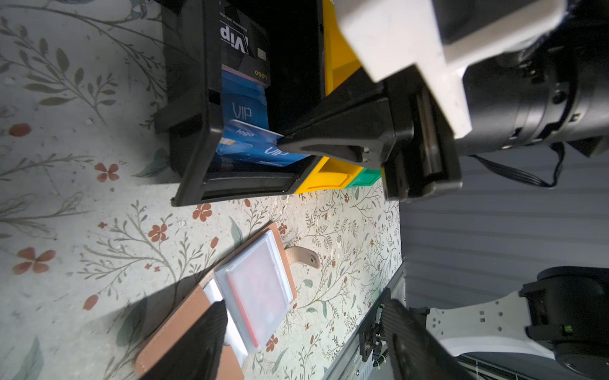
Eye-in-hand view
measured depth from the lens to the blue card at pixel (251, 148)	16.1 cm
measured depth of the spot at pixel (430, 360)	6.2 cm
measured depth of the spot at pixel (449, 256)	67.8 cm
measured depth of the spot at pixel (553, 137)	11.9 cm
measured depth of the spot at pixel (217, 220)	19.8 cm
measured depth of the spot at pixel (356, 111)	12.1 cm
